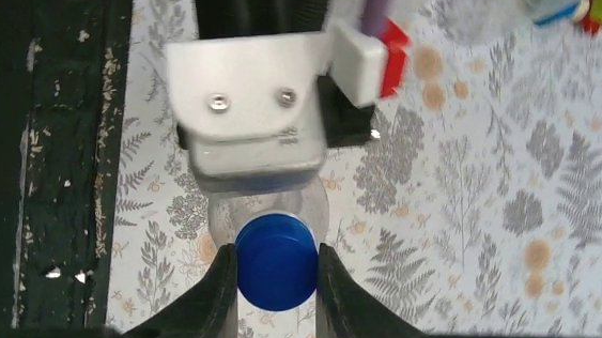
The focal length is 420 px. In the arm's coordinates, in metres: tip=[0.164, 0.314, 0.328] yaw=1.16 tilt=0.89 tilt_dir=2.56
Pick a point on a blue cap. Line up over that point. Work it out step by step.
Blue cap: pixel (277, 251)
Going straight down, the gripper lands at: (281, 254)
Error right in the picture ≈ -0.004 m
Error up in the picture ≈ 0.002 m
Picture right, in the arm's axes = (cos(yaw), sin(yaw)) = (cos(1.16), sin(1.16)) = (0.399, 0.917)
Picture up, in the arm's axes = (-sin(yaw), cos(yaw)) = (-0.917, 0.399)
Move = error right * picture right + error up * picture up = -0.004 * (0.399, 0.917) + 0.002 * (-0.917, 0.399) = (-0.003, -0.003) m
Goal = tip + move = (0.164, 0.314) + (-0.003, -0.003) = (0.161, 0.311) m
Distance to move = sqrt((-0.003)^2 + (-0.003)^2) = 0.004 m
Lined up before moving (within 0.02 m)? 0.004 < 0.02, so yes
